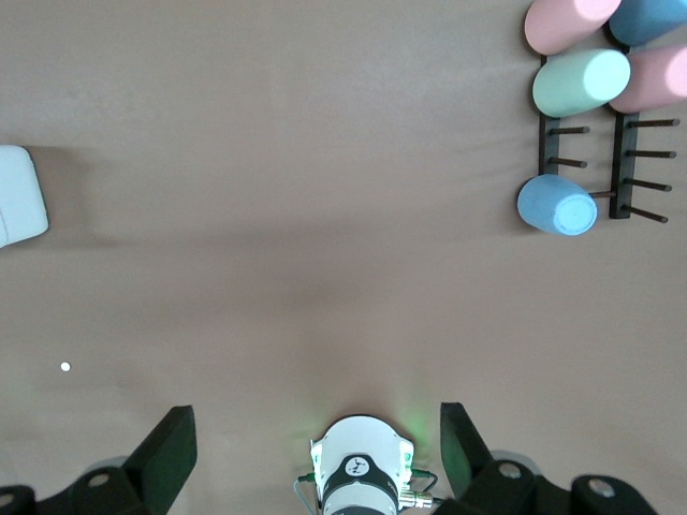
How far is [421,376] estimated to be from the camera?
0.713 m

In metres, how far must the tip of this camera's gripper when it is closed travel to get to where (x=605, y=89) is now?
0.480

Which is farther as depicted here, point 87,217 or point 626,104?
point 87,217

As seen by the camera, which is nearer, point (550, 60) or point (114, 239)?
point (550, 60)

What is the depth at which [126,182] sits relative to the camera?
64.8 centimetres

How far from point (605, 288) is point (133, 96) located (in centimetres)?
78.0

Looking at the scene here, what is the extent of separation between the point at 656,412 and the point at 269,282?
0.695 meters

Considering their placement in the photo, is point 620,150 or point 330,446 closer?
point 620,150

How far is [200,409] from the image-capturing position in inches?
29.93

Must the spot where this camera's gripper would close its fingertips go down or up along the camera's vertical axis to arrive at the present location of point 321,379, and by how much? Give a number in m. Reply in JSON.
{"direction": "down", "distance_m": 0.150}

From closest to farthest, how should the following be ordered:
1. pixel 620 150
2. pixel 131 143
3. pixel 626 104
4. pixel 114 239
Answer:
pixel 626 104 → pixel 620 150 → pixel 131 143 → pixel 114 239

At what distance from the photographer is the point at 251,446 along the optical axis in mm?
779

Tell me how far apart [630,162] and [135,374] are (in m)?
0.869

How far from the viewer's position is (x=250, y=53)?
58.4cm

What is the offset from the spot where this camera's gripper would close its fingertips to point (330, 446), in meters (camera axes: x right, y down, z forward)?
(-0.017, 0.265, 0.553)

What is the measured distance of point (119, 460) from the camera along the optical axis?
31.62 inches

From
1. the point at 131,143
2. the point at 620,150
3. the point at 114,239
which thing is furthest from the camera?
the point at 114,239

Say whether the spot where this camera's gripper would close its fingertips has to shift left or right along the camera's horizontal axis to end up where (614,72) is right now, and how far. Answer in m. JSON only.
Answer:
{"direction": "right", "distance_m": 0.301}

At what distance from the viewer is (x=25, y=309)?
28.41 inches

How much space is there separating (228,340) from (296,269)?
18.0 centimetres

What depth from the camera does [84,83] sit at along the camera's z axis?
1.996ft

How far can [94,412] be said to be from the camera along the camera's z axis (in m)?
0.776

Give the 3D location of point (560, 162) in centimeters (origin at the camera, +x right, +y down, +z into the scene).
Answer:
(29.1, -13.1, 55.9)

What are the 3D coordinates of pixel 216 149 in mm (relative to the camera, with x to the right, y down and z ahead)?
(-196, -166, 626)

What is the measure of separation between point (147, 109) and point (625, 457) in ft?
3.246

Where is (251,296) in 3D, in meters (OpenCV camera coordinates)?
(-0.157, 0.062, 0.690)

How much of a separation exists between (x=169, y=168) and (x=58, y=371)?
445 millimetres
